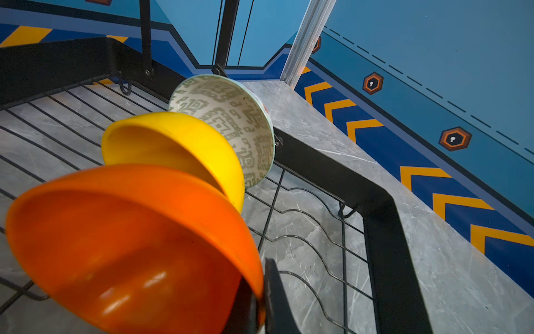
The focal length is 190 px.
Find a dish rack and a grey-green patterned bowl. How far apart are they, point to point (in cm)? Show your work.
Dish rack: at (75, 85), depth: about 23.2 cm
Grey-green patterned bowl: at (212, 98), depth: about 21.2 cm
Difference across the image: about 17.7 cm
Depth difference = 23.2 - 21.2 = 2.0 cm
Straight-line distance = sqrt(difference across the image^2 + depth difference^2) = sqrt(17.7^2 + 2.0^2) = 17.8 cm
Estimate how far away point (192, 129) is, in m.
0.119
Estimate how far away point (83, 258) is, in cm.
10.2
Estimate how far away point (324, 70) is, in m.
0.530
